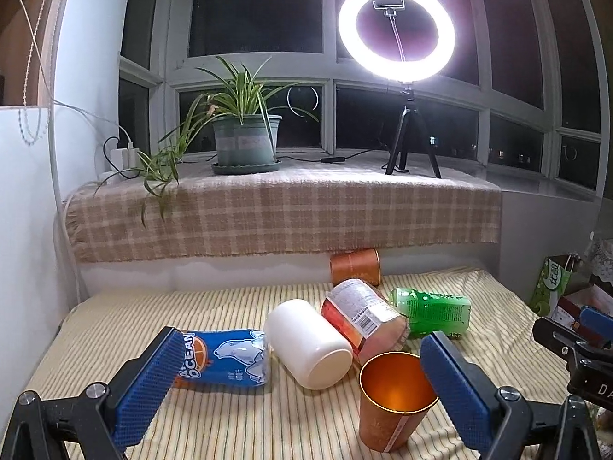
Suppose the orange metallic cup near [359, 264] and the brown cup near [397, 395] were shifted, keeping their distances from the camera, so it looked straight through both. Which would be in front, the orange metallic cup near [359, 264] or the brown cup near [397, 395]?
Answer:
the brown cup
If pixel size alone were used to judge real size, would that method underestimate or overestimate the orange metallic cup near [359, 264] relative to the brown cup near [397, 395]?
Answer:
underestimate
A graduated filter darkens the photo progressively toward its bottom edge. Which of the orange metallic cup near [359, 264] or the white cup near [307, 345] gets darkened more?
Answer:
the white cup
